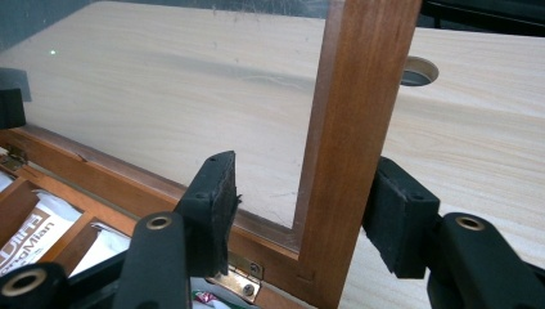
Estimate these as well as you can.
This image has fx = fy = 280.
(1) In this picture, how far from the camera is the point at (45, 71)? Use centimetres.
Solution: 36.0 cm.
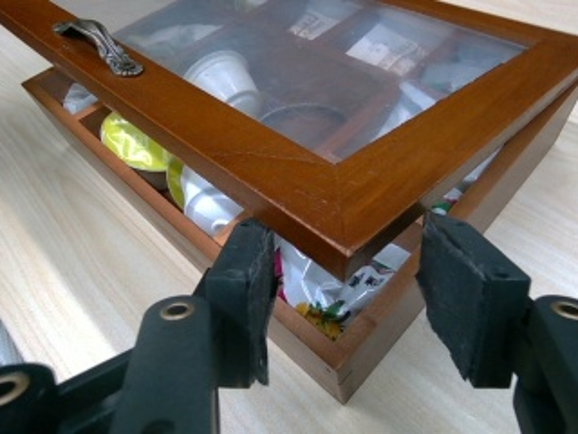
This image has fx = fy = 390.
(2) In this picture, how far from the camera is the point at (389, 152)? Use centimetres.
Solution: 10.7 cm.
